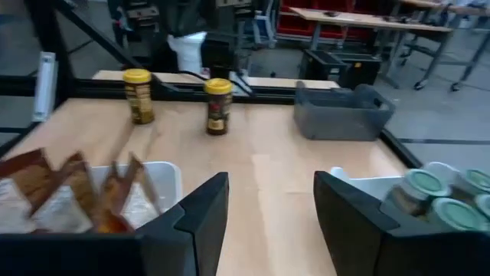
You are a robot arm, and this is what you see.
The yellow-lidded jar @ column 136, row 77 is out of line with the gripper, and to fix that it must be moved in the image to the right.
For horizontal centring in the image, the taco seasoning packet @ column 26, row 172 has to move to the right.
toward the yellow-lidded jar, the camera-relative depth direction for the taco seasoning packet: farther
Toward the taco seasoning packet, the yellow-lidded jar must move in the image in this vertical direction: down.
